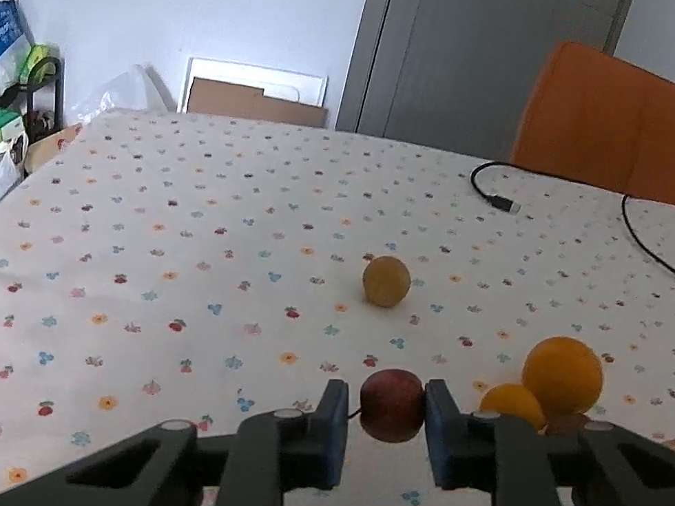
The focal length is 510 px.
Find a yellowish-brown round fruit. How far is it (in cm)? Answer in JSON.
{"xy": [385, 275], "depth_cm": 25.8}
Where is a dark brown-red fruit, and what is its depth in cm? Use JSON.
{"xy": [392, 396], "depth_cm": 13.7}
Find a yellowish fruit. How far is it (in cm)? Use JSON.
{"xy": [511, 399], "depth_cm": 19.9}
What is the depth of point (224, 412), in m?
0.181
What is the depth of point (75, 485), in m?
0.069
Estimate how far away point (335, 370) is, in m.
0.216
